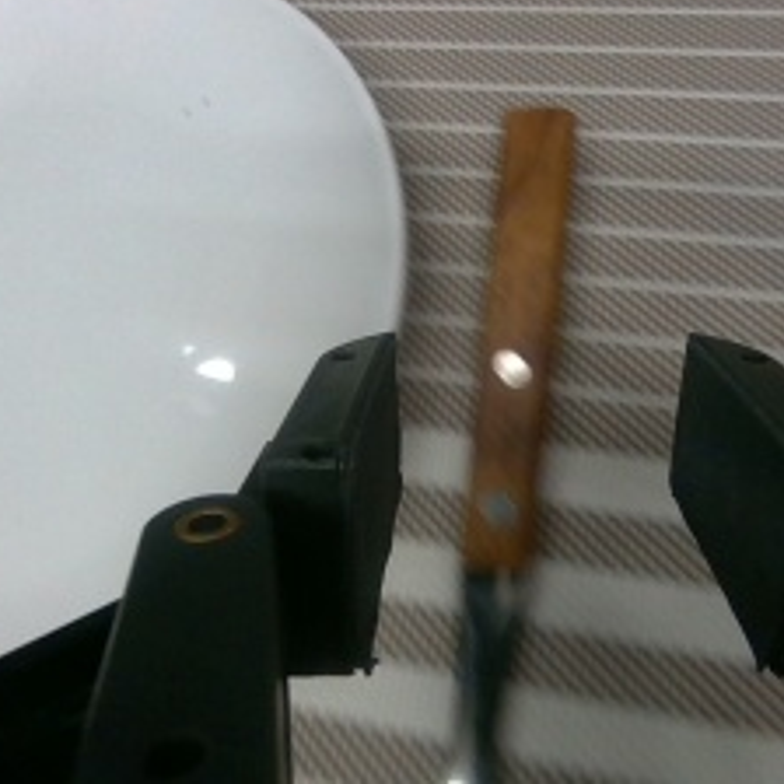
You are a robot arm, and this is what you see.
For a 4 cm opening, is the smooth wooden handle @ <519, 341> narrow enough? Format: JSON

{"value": true}

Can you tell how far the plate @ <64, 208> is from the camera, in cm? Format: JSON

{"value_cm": 19.1}

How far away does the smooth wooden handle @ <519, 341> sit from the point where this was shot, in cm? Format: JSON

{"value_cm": 15.5}

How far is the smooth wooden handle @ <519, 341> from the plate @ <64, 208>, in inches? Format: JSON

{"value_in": 4.8}

